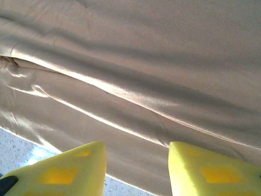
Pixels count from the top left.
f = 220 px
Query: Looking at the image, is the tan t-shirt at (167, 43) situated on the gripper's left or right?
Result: right
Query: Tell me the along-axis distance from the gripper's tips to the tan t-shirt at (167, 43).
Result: approximately 9.2 centimeters
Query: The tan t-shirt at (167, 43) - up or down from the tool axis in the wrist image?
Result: up
